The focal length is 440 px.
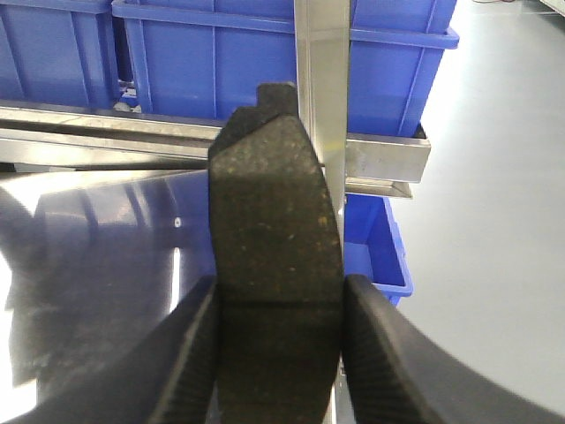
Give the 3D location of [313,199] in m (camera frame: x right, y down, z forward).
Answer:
(0.008, 0.000, 0.108)

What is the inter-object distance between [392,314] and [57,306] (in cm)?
42.1

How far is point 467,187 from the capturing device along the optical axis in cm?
198.9

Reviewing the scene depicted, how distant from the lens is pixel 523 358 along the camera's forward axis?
1.309m

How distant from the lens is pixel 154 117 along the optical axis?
2.124ft

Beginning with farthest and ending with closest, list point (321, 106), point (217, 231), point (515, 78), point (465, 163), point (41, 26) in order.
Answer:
point (515, 78) → point (465, 163) → point (41, 26) → point (321, 106) → point (217, 231)

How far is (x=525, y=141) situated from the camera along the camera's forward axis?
7.455 ft

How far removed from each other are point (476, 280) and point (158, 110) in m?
1.314

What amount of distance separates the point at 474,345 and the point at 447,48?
106.5cm

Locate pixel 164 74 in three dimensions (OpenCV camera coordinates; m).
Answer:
(-0.172, -0.183, 0.644)

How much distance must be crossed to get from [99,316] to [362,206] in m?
0.967

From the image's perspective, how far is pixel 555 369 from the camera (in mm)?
1272

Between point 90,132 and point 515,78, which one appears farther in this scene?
point 515,78

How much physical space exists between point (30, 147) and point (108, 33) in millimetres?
198

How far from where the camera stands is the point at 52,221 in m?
0.542

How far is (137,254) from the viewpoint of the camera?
0.484m

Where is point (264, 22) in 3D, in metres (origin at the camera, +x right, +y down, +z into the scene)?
(-0.023, -0.231, 0.574)

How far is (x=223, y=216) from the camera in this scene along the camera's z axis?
11.0 centimetres

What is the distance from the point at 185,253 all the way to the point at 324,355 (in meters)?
0.384

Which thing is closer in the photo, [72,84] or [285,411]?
[285,411]

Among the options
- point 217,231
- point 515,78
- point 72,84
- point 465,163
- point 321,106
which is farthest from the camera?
point 515,78

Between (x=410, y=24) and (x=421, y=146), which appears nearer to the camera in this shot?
(x=410, y=24)

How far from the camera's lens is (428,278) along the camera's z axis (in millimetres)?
1581
